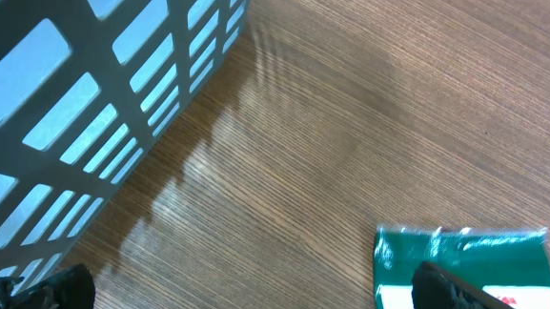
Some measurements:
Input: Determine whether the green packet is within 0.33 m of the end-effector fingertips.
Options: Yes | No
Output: Yes
